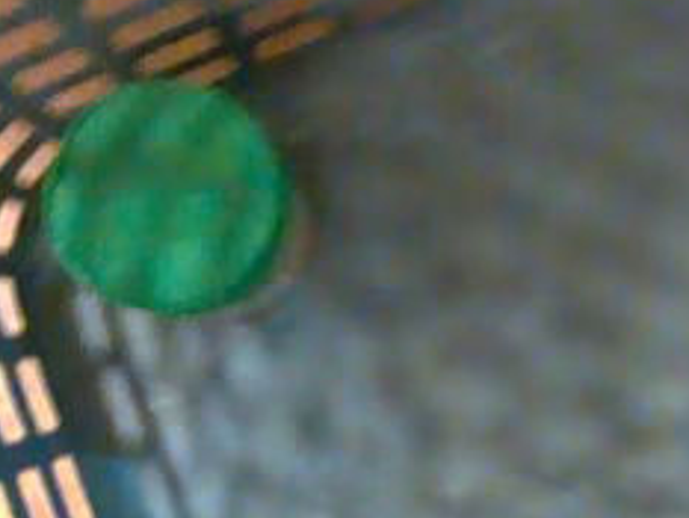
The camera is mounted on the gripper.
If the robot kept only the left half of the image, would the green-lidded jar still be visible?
Yes.
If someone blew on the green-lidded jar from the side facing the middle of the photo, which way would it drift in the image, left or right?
Left.
